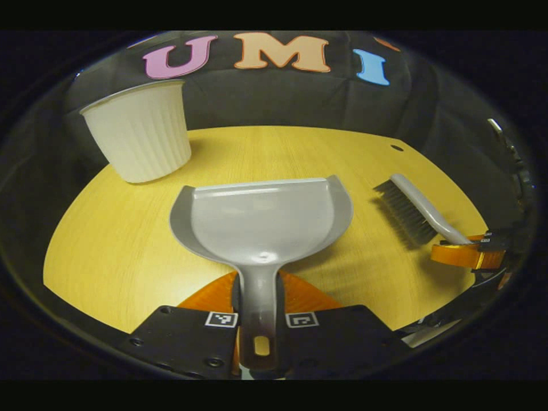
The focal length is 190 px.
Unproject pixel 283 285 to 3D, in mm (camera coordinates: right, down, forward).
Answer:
(7, 59, 109)

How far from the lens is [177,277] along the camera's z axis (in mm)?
163

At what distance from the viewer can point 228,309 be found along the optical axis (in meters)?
0.079

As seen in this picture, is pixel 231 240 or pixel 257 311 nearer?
pixel 257 311

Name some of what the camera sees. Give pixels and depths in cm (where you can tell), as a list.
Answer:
- broom (414, 208)
- white bin (140, 136): 21.6 cm
- dustpan (262, 222): 18.5 cm

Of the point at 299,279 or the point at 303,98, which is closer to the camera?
the point at 299,279

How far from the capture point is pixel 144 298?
0.441 feet

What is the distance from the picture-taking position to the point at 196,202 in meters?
0.197

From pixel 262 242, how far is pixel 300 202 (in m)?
0.064

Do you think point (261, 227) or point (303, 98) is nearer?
point (261, 227)

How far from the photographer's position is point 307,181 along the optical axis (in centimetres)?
20.6

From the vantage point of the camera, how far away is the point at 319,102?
517 mm

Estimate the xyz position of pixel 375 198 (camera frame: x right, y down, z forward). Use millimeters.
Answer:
(175, -15, 279)

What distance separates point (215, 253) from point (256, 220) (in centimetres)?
5.6

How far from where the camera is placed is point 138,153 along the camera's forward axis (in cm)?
23.7

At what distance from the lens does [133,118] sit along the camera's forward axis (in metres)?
0.181

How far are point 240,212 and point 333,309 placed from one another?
143 millimetres

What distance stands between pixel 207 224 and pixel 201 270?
0.058 m
